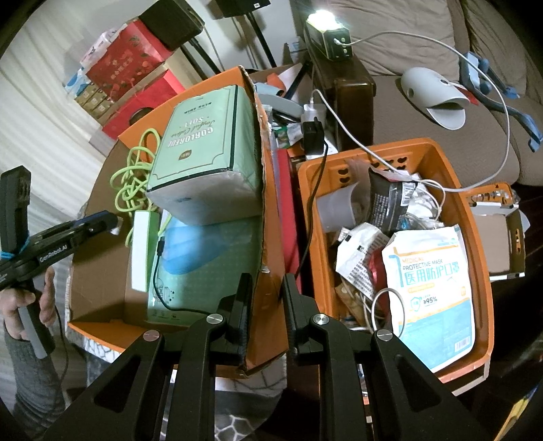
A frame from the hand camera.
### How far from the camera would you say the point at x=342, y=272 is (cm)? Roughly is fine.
23

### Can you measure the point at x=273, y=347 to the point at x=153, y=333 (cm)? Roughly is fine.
7

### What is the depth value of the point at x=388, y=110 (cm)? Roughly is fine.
44

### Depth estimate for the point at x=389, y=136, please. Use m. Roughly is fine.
0.41

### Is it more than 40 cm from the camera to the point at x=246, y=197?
no

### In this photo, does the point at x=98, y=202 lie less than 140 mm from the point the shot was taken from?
no

